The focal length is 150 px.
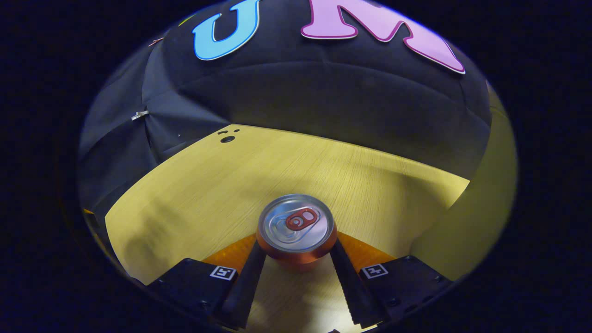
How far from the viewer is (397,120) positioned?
0.27 m

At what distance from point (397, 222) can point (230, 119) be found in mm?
683

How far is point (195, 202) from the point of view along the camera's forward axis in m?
0.26

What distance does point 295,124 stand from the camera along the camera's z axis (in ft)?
1.46

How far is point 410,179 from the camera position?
0.29 meters

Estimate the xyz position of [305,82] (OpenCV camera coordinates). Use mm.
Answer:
(22, -242, 297)

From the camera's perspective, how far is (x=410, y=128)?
0.885 ft

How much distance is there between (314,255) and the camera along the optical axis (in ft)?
0.28

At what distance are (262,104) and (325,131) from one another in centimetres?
21.7

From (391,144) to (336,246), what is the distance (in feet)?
1.20

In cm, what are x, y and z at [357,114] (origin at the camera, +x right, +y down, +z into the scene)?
(15.2, -15.7, 31.9)

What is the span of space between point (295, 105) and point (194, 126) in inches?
20.67

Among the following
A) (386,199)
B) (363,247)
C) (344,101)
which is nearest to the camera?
(363,247)

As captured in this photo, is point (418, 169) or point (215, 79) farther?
point (215, 79)

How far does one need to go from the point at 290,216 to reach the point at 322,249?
0.117ft

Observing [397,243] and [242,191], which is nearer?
[397,243]

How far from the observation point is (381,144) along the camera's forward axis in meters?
0.36

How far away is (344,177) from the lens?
0.30 m

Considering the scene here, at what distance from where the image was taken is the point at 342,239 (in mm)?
113

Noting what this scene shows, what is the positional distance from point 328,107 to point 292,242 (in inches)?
13.96

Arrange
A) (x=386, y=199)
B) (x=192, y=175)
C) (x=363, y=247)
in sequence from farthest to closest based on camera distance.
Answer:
1. (x=192, y=175)
2. (x=386, y=199)
3. (x=363, y=247)

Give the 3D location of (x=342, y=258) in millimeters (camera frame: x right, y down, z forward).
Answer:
(33, 69, 83)

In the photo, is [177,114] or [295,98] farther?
[177,114]
